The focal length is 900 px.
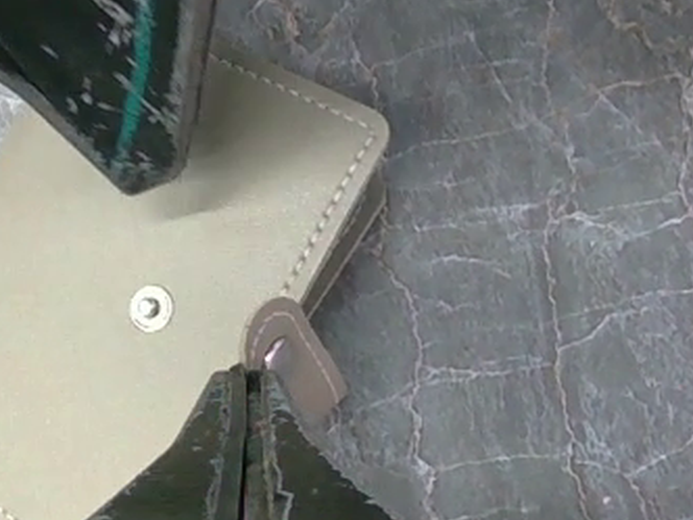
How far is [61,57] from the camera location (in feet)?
0.445

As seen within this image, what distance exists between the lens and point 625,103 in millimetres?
198

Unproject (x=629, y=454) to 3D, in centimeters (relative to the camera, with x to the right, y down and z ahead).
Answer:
(5.9, 4.1, 19.7)

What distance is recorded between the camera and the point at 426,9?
19.9 centimetres

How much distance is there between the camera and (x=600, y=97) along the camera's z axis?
0.198 metres

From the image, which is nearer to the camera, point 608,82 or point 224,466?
point 224,466

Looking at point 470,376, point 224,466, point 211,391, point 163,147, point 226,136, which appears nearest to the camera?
point 224,466

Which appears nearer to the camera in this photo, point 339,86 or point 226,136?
point 226,136

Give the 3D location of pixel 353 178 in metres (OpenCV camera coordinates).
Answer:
(0.001, -0.015, 0.167)

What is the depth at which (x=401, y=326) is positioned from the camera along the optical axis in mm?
198

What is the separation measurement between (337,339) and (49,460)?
0.216 ft

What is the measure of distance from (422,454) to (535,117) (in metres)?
0.076

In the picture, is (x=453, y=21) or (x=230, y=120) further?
(x=453, y=21)

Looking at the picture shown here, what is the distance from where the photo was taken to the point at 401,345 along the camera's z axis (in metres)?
0.197

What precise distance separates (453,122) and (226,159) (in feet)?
0.178

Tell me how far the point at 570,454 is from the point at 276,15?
114mm

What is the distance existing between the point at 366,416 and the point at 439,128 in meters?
0.064

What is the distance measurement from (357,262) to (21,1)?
0.094m

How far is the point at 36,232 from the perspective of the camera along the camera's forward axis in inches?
6.87

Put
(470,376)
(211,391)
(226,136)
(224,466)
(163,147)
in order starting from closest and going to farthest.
(224,466) → (211,391) → (163,147) → (226,136) → (470,376)

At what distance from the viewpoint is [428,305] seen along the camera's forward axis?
19.8cm

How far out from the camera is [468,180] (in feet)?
0.650

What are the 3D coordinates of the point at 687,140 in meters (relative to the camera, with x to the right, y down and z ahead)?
(0.071, -0.025, 0.198)
